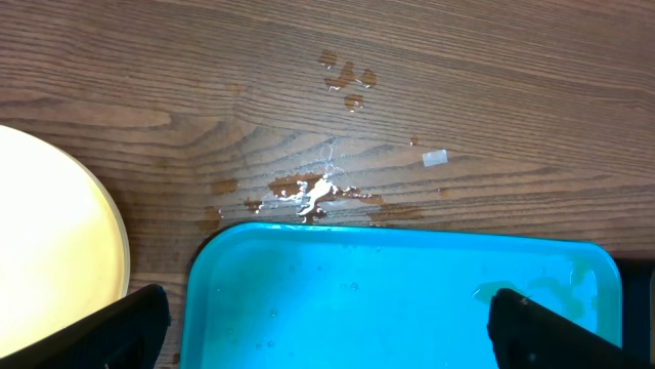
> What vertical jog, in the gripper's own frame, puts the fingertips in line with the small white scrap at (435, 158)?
1.7 in down.
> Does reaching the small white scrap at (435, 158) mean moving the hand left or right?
Right.
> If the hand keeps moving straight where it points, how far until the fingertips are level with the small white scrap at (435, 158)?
8.7 in.
